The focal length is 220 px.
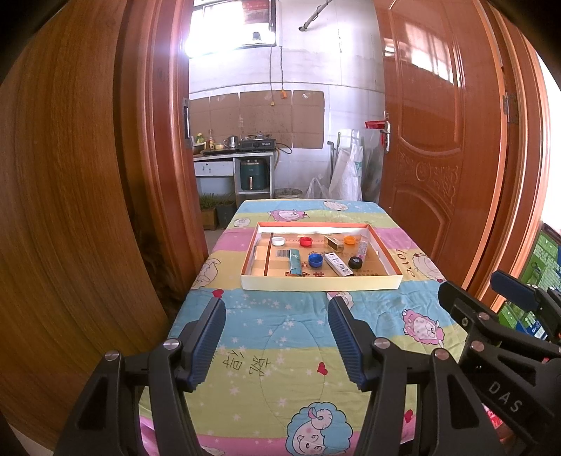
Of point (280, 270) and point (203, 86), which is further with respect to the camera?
point (203, 86)

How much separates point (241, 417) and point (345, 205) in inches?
29.49

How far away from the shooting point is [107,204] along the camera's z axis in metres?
0.183

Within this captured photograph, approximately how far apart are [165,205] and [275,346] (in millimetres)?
276

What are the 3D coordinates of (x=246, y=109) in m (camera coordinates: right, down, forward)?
(-0.344, -1.432, 1.939)

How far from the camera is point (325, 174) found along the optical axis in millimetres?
2201

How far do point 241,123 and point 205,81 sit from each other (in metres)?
0.697

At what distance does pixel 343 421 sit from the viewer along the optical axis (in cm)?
17.3

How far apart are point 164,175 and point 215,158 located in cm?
159.9

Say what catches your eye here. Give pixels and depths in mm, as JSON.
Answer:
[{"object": "gold box", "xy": [334, 242], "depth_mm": 475}, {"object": "patterned tube", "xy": [362, 249], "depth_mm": 449}, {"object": "shallow cardboard tray", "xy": [321, 282], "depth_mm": 361}, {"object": "white box", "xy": [337, 263], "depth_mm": 419}, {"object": "counter", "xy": [281, 337], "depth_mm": 291}, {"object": "green tube", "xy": [293, 261], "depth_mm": 427}]

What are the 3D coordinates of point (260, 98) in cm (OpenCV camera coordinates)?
(-19.0, -153.7, 187.8)

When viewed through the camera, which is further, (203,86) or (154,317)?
(203,86)

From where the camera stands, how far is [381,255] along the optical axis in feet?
1.475

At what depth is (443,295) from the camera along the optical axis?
11.1 cm

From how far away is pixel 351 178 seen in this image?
1.544 meters

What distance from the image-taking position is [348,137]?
2050mm

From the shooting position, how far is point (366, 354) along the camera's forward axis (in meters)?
0.069

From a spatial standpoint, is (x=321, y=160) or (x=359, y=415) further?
(x=321, y=160)
